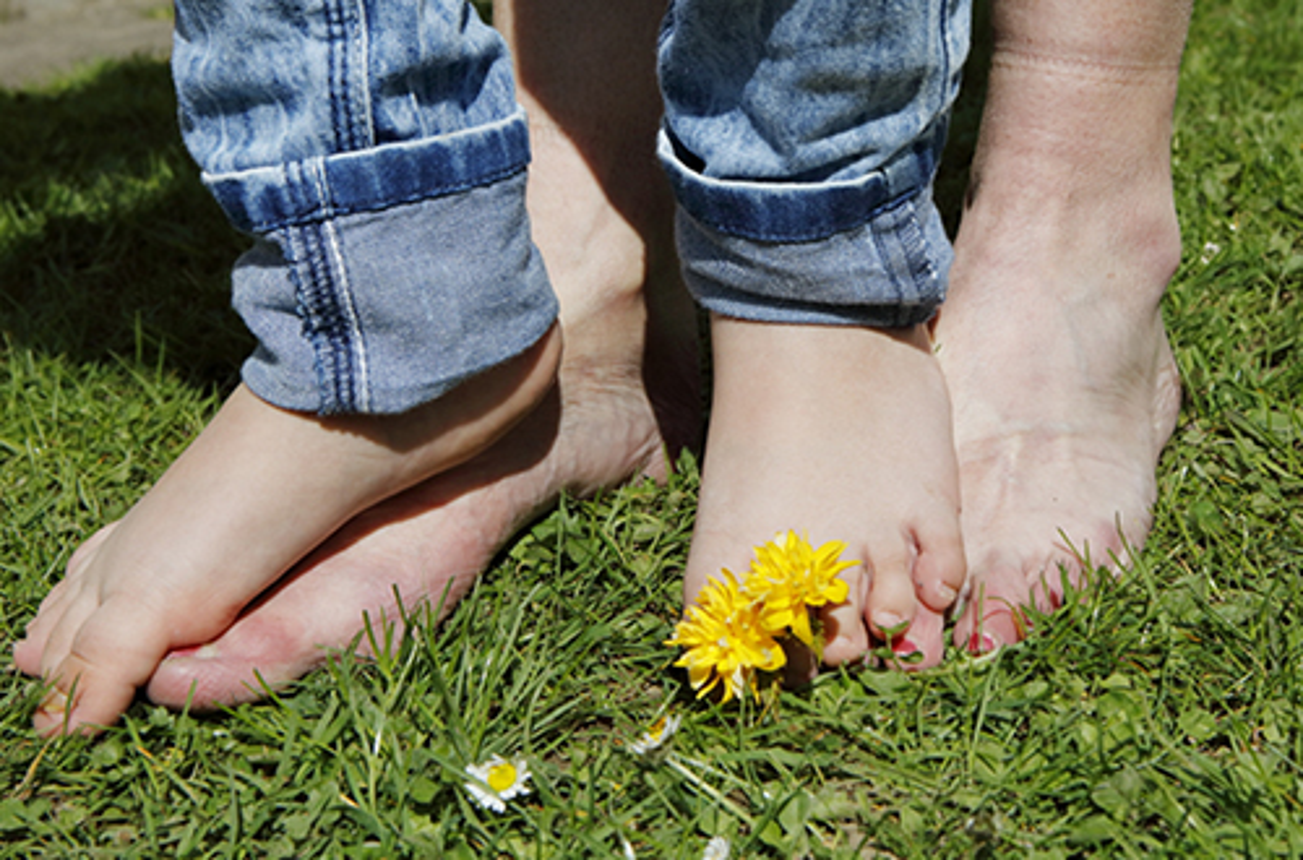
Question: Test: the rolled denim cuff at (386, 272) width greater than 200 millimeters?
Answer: no

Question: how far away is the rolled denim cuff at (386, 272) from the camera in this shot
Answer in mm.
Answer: 524

